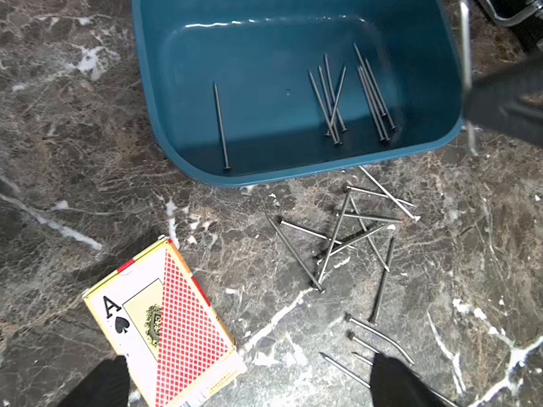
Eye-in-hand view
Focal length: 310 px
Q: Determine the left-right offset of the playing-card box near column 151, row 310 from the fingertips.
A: left by 6.8 cm
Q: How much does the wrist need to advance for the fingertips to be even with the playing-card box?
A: 9.7 cm
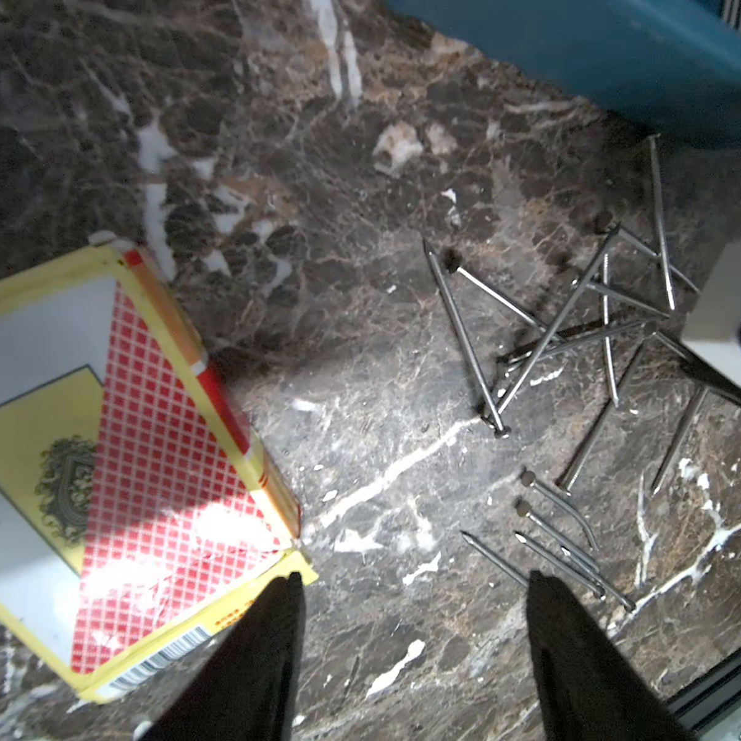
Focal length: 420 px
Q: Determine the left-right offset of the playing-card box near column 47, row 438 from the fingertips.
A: left by 8.5 cm
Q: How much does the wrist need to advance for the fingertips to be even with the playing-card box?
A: 1.5 cm
